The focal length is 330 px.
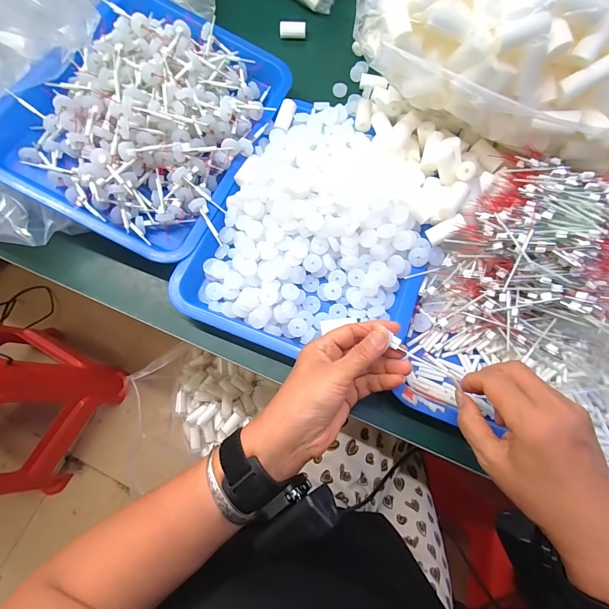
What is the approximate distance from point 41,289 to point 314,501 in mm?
1367

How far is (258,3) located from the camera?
57.0 centimetres

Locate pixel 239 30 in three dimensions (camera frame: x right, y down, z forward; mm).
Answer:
(-112, -469, 559)

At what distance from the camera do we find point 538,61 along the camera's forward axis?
0.966ft

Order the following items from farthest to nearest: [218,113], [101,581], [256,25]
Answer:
[256,25]
[218,113]
[101,581]

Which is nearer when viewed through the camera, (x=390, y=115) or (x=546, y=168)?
(x=546, y=168)

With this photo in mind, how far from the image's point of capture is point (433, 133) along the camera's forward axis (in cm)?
37.7

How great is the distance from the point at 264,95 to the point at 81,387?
0.906 meters

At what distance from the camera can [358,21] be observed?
32.2 cm

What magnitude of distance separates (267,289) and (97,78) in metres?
0.296

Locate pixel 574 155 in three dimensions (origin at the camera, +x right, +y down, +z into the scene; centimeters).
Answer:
(29.4, -16.2, 35.5)

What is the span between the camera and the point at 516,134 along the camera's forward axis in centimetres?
35.1

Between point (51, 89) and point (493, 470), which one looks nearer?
point (493, 470)

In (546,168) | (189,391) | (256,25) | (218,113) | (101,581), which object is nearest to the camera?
(101,581)

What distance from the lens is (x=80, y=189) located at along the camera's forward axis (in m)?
0.367

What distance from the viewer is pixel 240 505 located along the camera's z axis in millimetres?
244

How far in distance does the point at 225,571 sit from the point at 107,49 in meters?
0.550

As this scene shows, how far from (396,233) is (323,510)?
0.893ft

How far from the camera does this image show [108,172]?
360 millimetres

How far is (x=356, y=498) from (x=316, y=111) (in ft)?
1.678

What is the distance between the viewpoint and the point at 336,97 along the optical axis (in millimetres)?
490

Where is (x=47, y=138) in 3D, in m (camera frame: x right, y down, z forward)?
(-0.300, -0.193, 0.380)

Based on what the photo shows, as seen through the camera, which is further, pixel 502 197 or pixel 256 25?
pixel 256 25
